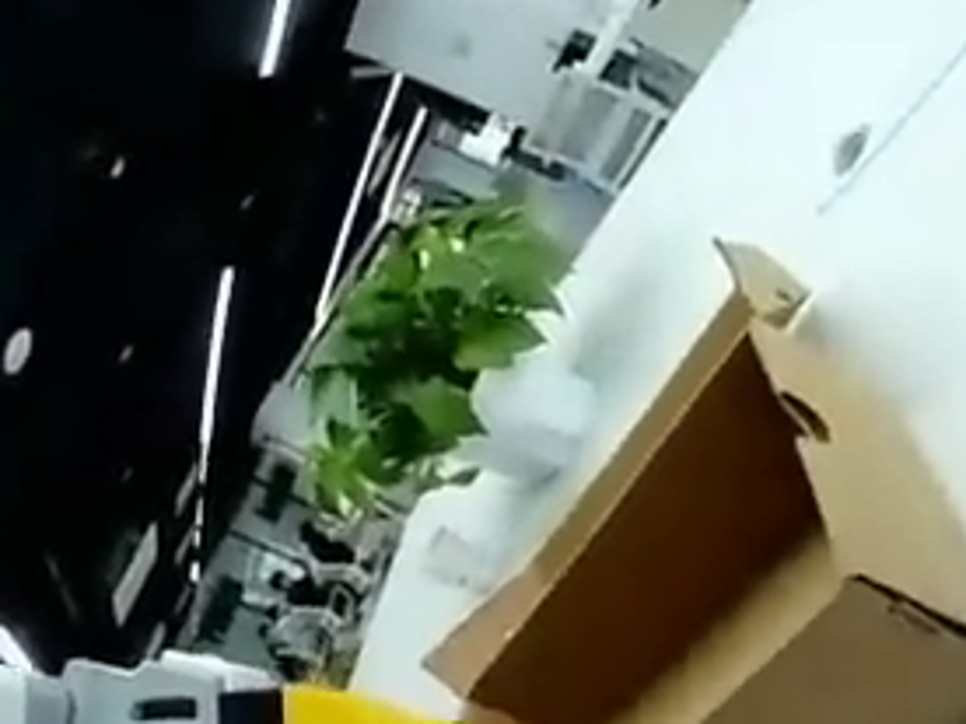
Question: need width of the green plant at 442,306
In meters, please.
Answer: 0.15 m

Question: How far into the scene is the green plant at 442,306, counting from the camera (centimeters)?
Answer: 72 cm

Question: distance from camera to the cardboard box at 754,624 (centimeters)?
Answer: 34 cm

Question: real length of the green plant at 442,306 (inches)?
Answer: 15 in

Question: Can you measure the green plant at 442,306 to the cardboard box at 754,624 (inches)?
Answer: 19 in

